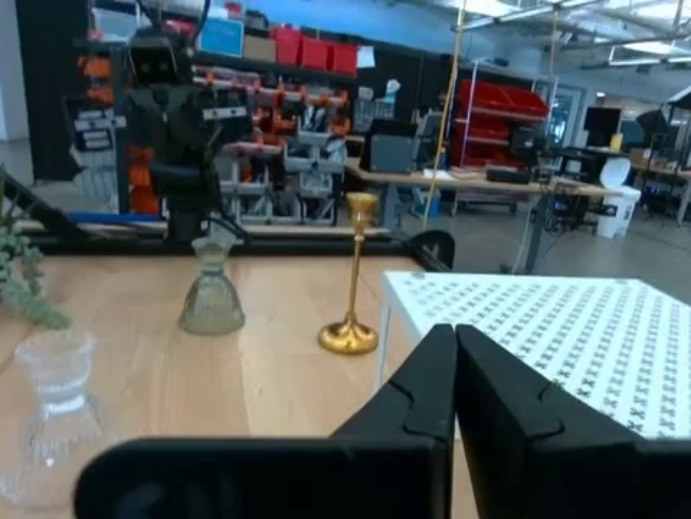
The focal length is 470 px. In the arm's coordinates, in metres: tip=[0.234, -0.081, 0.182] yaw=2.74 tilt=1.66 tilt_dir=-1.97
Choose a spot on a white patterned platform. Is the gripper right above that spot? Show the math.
White patterned platform: pixel (654, 362)
Spot straight below the gripper: below the picture
Error right in the picture ≈ 0.130 m
Error up in the picture ≈ 0.124 m
Picture right, in the arm's axes = (cos(yaw), sin(yaw)) = (cos(2.74), sin(2.74)) = (-0.920, 0.391)
Picture up, in the arm's axes = (-sin(yaw), cos(yaw)) = (-0.391, -0.920)
Move = error right × picture right + error up × picture up = 0.130 × (-0.920, 0.391) + 0.124 × (-0.391, -0.920) = (-0.168, -0.063) m
Target = tip + move = (0.234, -0.081) + (-0.168, -0.063) = (0.066, -0.144) m
Distance to move = √((-0.168)² + (-0.063)²) = 0.179 m
Lined up (within 0.02 m)? 0.179 ≥ 0.02, so no
